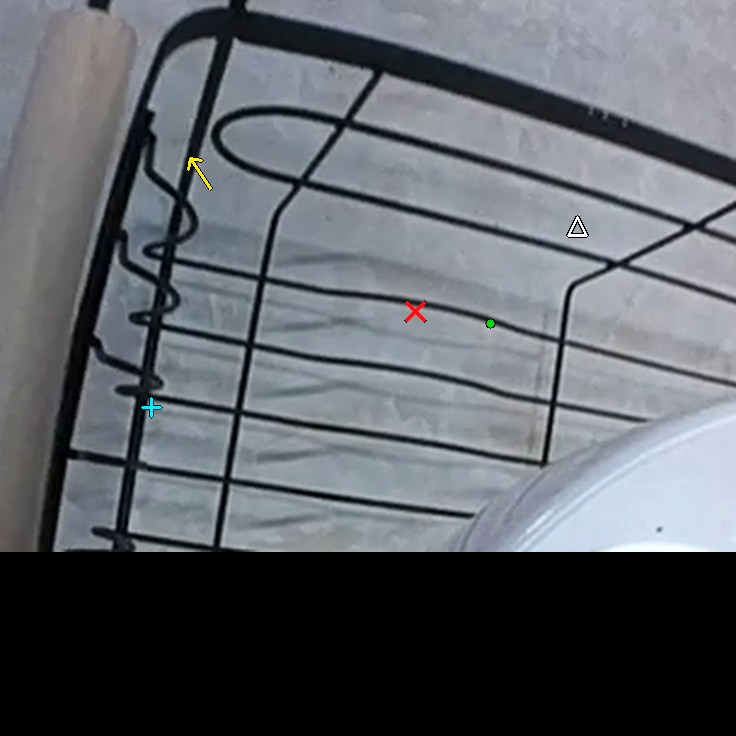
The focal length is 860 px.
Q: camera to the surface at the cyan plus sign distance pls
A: 12.9 inches
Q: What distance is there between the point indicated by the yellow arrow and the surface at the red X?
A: 4.6 inches
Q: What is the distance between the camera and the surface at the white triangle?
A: 16.2 inches
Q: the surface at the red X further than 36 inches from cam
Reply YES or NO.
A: NO
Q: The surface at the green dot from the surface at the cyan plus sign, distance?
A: 6.1 inches
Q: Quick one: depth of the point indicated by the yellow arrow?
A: 13.3 inches
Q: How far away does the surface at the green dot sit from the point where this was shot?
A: 15.1 inches
